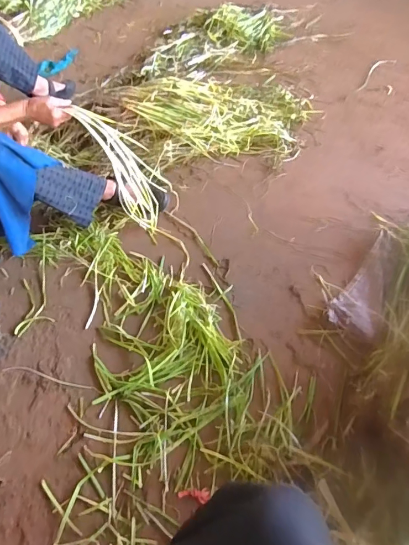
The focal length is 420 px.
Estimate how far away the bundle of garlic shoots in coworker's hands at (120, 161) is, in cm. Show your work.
Edge pixels: (72, 106), (156, 229)
Real size ≈ 39.4 cm
Size in pixels = √((156 − 72)² + (229 − 106)²) = 149 px
Depth = focal length × real size / size in pixels = 420 × 39.4 / 149 = 111.1 cm
